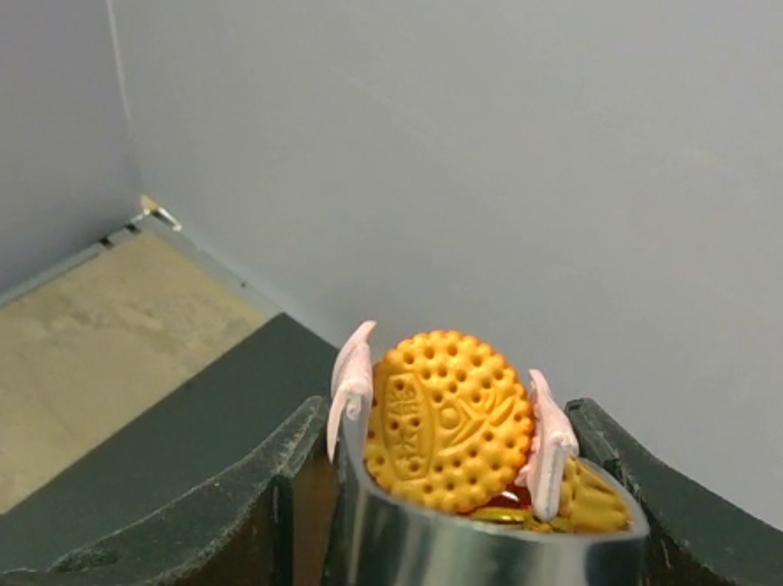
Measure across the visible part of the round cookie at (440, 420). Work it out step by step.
Physical size ≈ 2.8 cm
Endpoints: (371, 413), (532, 430)
Size in the image = √((532 − 371)² + (430 − 413)²) = 162 px
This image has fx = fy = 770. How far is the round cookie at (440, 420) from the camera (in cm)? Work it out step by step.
Depth = focal length × physical size / size in the image = 770 × 2.8 / 162 = 13.3 cm
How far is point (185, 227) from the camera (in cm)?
74.3
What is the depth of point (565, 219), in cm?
47.0
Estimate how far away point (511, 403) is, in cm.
13.0
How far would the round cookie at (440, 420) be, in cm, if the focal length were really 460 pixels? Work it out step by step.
Depth = focal length × physical size / size in the image = 460 × 2.8 / 162 = 8.0 cm
